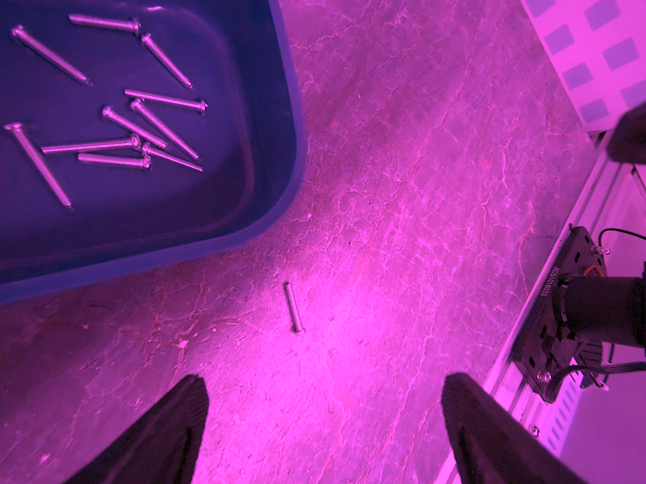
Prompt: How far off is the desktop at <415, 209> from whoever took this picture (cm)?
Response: The depth of the desktop at <415, 209> is 24.4 cm.

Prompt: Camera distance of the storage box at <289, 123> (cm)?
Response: From the viewpoint of this photo, the storage box at <289, 123> is 13.5 cm away.

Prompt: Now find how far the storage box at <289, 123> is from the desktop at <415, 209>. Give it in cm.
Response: A string stretched from the desktop at <415, 209> to the storage box at <289, 123> would measure 14.9 cm.

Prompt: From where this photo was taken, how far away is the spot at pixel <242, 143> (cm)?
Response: By my estimate, the spot at pixel <242, 143> is 18.0 cm from the camera.

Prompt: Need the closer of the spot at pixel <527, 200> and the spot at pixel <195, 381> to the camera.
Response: Between the spot at pixel <195, 381> and the spot at pixel <527, 200>, the nearer to the camera turns out to be the spot at pixel <195, 381>.

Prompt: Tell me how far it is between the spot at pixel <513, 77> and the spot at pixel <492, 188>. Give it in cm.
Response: Taking depth into account, the spot at pixel <513, 77> and the spot at pixel <492, 188> are 14.7 cm apart.

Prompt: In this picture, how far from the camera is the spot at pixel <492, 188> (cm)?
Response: Measured from the camera, the spot at pixel <492, 188> is 29.4 cm away.

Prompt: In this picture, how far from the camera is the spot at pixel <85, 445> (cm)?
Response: By my estimate, the spot at pixel <85, 445> is 13.8 cm from the camera.

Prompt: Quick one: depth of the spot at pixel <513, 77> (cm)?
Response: From where the picture was taken, the spot at pixel <513, 77> is about 33.2 cm away.

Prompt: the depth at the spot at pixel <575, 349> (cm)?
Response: The spot at pixel <575, 349> is at a depth of 31.6 cm.

